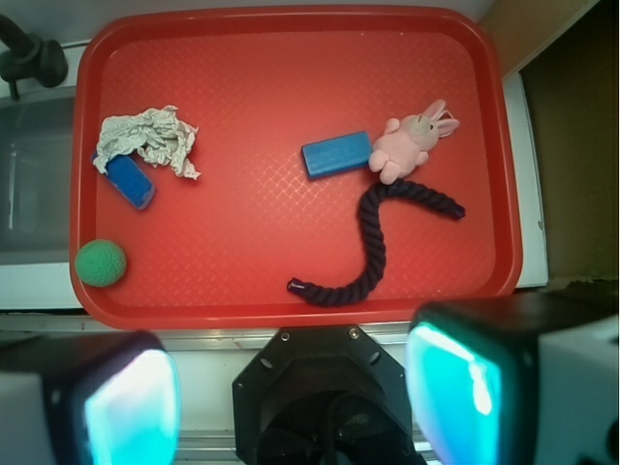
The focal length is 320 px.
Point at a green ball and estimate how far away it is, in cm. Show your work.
Position in the image: (100, 263)
Edges: (75, 263), (126, 263)
Span in the image = 126 - 75 = 51 px
True span ≈ 4.7 cm
Depth = focal length · true span / span in the image = 320 · 4.7 / 51 = 29.5 cm
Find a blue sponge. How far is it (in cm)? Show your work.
Position in the image: (130, 181)
Edges: (120, 191), (140, 171)
Span in the image = √((140 - 120)² + (191 - 171)²) = 28 px
True span ≈ 2.9 cm
Depth = focal length · true span / span in the image = 320 · 2.9 / 28 = 33.1 cm
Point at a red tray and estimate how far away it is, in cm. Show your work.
Position in the image: (291, 301)
Edges: (72, 174), (511, 159)
Span in the image = √((511 - 72)² + (174 - 159)²) = 439 px
True span ≈ 44.3 cm
Depth = focal length · true span / span in the image = 320 · 44.3 / 439 = 32.3 cm
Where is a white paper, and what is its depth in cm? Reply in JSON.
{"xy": [148, 137], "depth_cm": 31.2}
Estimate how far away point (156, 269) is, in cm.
31.2
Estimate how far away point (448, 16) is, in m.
0.320
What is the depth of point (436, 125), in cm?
30.9
